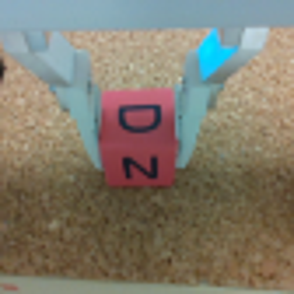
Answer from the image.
What's the biggest dimension of the block at column 138, row 141?
46 millimeters or so.
How far off is the block at column 138, row 141 from whoever took this picture?
It's about 164 millimeters away.
Teleop here, how wide is the block at column 138, row 141 so I can set the jaws?
It measures about 31 millimeters.
